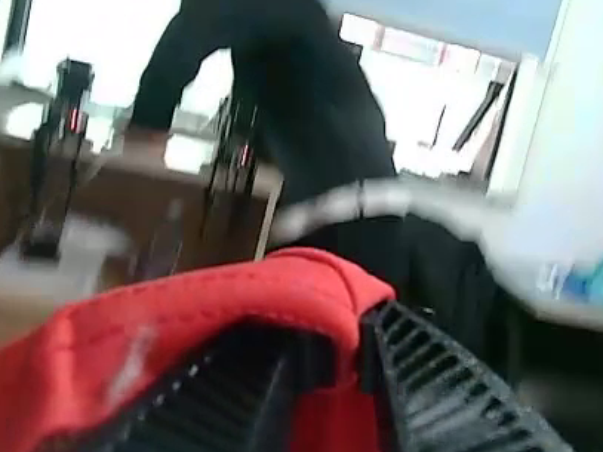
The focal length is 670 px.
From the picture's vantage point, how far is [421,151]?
7.768ft

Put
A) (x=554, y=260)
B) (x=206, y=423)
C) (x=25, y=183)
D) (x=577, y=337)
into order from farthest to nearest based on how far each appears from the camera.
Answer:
(x=554, y=260), (x=577, y=337), (x=25, y=183), (x=206, y=423)

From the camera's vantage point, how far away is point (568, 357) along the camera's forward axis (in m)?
2.09

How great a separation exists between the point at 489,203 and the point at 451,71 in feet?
1.66

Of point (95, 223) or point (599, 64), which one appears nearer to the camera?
point (95, 223)

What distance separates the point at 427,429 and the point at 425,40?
7.611 ft

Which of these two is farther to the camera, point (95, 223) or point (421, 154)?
point (421, 154)

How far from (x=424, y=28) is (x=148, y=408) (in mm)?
2287

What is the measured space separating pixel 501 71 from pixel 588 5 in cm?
39.8

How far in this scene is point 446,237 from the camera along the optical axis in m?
1.92

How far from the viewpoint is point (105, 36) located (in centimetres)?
212.7

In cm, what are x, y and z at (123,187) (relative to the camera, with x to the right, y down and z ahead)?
(-32.5, -7.2, 127.7)

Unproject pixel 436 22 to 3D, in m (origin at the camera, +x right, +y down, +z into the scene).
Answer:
(0.458, -0.694, 2.229)

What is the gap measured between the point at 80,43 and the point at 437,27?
1.15 metres

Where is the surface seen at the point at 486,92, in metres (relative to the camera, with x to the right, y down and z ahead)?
(0.664, -0.480, 2.337)

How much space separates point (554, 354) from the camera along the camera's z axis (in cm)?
207.9

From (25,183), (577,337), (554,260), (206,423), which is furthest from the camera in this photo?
(554,260)

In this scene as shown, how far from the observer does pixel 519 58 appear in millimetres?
2288

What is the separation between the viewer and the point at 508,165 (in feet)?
7.83

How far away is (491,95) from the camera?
92.13 inches

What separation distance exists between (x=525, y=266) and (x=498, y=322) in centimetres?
49.4

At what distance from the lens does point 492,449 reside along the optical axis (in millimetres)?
88

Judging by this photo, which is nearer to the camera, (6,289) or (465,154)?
(6,289)
